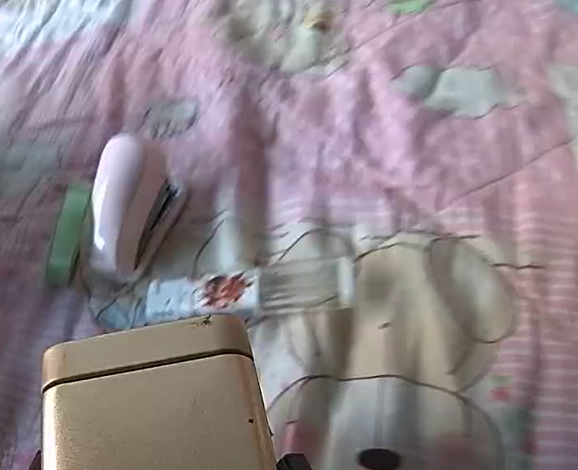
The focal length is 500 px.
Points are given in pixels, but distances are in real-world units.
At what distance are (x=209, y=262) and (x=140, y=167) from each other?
4.9 centimetres

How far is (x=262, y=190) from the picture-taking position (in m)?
0.22

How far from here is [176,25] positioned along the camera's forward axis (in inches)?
13.09

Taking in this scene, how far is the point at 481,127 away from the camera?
22.8 cm

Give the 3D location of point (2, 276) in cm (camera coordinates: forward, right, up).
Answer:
(22.6, -14.4, -1.7)

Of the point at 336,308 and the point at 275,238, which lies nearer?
the point at 336,308

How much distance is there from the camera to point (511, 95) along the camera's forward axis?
9.38 inches

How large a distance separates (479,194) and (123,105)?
0.20m

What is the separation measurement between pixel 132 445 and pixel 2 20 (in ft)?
1.73

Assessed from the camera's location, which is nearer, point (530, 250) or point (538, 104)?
point (530, 250)

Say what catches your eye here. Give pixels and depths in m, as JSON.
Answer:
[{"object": "small tube", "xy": [248, 291], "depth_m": 0.187}, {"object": "gold tin", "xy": [162, 446], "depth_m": 0.087}]

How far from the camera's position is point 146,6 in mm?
363

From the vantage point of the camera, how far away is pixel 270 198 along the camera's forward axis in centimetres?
22.1

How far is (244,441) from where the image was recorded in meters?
0.09

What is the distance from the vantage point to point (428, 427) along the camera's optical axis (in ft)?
0.51

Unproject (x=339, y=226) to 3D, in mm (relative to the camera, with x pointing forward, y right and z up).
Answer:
(207, 21, 4)

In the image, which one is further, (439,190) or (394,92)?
(394,92)

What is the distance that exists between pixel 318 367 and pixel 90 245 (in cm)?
10.3
